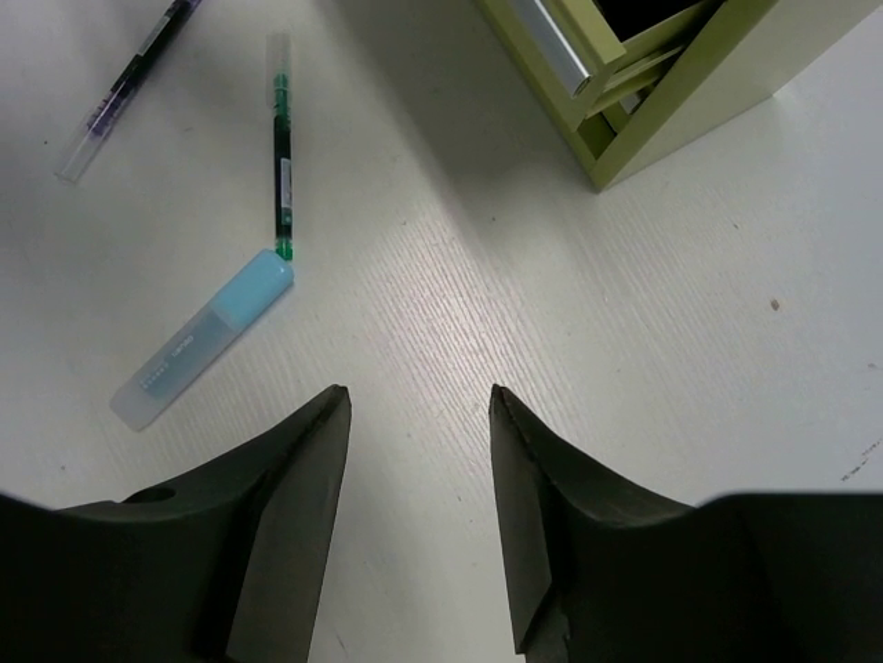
**To get my fingers lined up with the ribbed silver drawer handle, which way and how far do I move sideways?
a: 46 millimetres right
b: 46 millimetres left**
a

**Report the distance the ribbed silver drawer handle lies ahead of the fingertips along the gripper's heading.
a: 72 millimetres
b: 456 millimetres
c: 246 millimetres
d: 133 millimetres**
d

